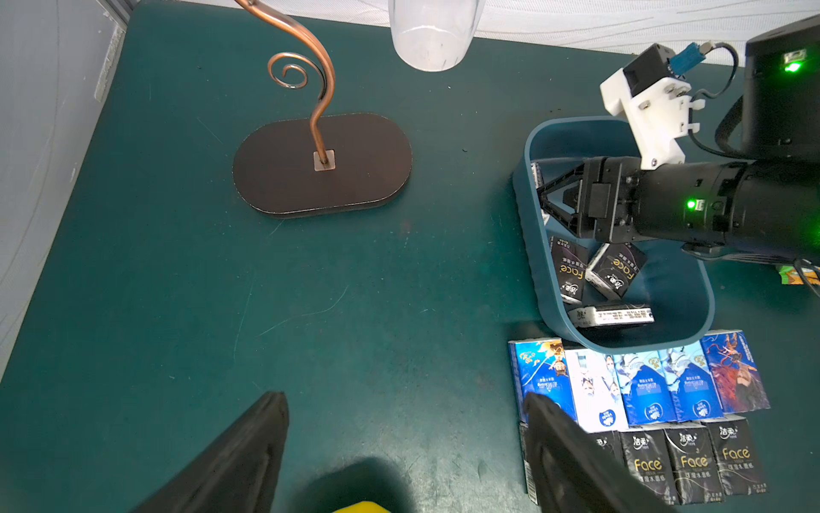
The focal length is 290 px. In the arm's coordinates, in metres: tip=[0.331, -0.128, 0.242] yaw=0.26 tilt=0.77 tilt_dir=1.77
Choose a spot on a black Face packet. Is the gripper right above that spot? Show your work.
Black Face packet: at (733, 446)
Spot straight below the gripper: (394, 364)
Offset right in the image ≈ 0.342 m
Offset up in the image ≈ -0.075 m
Image right, in the arm's axes = (cos(yaw), sin(yaw)) = (cos(0.26), sin(0.26)) = (0.966, 0.257)
Image up, in the arm's axes = (-sin(yaw), cos(yaw)) = (-0.257, 0.966)
Move = offset right · image right + offset up · image up = 0.342 · (0.966, 0.257) + (-0.075) · (-0.257, 0.966) = (0.350, 0.015) m
Target = tip + move = (0.331, -0.128) + (0.350, 0.015) = (0.681, -0.113) m
Distance to move = √(0.350² + 0.015²) = 0.350 m
Lined up (within 0.02 m)? 0.350 ≥ 0.02, so no
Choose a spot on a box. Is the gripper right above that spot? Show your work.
Box: at (690, 383)
Spot straight below the gripper: (394, 364)
Offset right in the image ≈ 0.306 m
Offset up in the image ≈ -0.019 m
Image right, in the arm's axes = (cos(yaw), sin(yaw)) = (cos(0.26), sin(0.26)) = (0.966, 0.257)
Image up, in the arm's axes = (-sin(yaw), cos(yaw)) = (-0.257, 0.966)
Move = offset right · image right + offset up · image up = 0.306 · (0.966, 0.257) + (-0.019) · (-0.257, 0.966) = (0.300, 0.060) m
Target = tip + move = (0.331, -0.128) + (0.300, 0.060) = (0.631, -0.068) m
Distance to move = √(0.300² + 0.060²) = 0.306 m
Lined up (within 0.02 m)? 0.306 ≥ 0.02, so no
